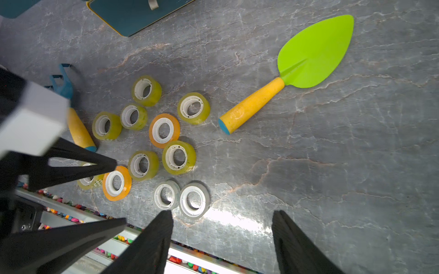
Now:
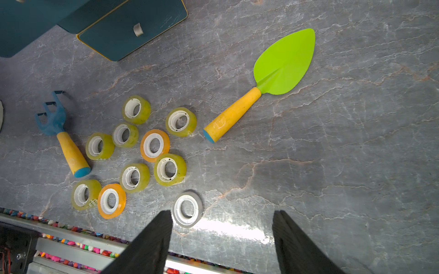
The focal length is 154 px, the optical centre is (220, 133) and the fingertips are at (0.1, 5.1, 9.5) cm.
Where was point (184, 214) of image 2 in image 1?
[190, 205]
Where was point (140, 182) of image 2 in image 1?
[149, 170]
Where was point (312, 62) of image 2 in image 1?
[346, 55]
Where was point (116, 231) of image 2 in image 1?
[120, 214]
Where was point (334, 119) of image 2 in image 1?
[364, 121]
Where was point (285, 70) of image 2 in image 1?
[314, 61]
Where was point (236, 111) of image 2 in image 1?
[256, 102]
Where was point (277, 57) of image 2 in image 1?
[306, 45]
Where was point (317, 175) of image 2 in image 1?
[338, 179]
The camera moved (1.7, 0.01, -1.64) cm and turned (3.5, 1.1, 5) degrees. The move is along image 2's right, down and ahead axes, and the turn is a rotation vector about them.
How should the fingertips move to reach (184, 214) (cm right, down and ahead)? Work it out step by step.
In image 1: (190, 205)
Lens distortion: small, but non-square pixels can throw off triangulation
Estimated depth ≈ 24.0 cm
Right of the camera ≈ -5.6 cm
Down from the camera ≈ 11.7 cm
From the fingertips = (right, down, depth) - fingertips = (-5.6, 11.7, 24.0) - (0.1, 5.1, 9.5) = (-5.7, 6.6, 14.5) cm
Between the fingers? no
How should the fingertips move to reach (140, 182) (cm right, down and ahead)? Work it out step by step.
In image 1: (149, 170)
Lens distortion: small
Without the rotation = (149, 170) rotated by (-3.5, -1.1, -5) degrees = (148, 187)
Disparity in x = 148 - 140 = 8 px, too small to triangulate
Estimated depth ≈ 25.1 cm
Right of the camera ≈ -13.1 cm
Down from the camera ≈ 7.5 cm
From the fingertips = (right, down, depth) - fingertips = (-13.1, 7.5, 25.1) - (0.1, 5.1, 9.5) = (-13.2, 2.4, 15.6) cm
Between the fingers? no
